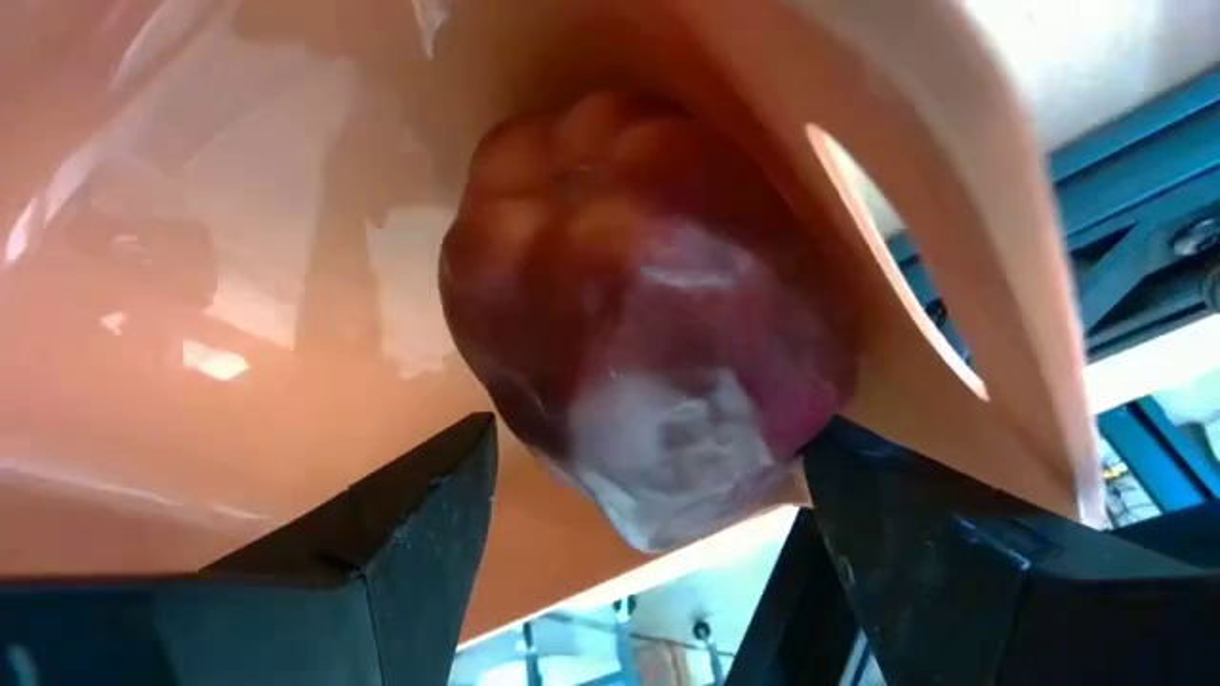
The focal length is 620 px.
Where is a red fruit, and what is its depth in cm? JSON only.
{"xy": [658, 359], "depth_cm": 8.7}
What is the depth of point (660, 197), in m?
0.083
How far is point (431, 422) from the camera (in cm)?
16.3
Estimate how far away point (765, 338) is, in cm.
9.0
